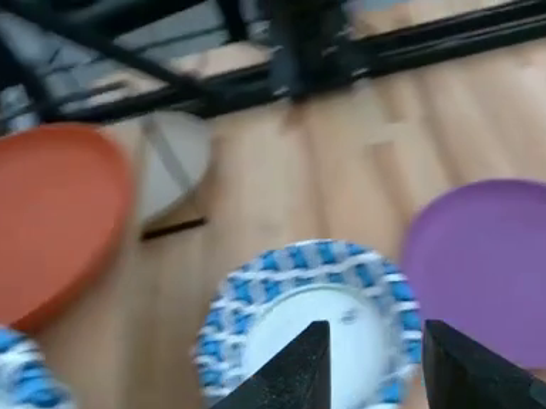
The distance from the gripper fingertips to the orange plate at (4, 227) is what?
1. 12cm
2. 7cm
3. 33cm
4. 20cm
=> 3. 33cm
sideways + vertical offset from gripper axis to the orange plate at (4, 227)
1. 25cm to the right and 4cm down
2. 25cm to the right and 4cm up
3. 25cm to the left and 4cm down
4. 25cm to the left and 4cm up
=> 3. 25cm to the left and 4cm down
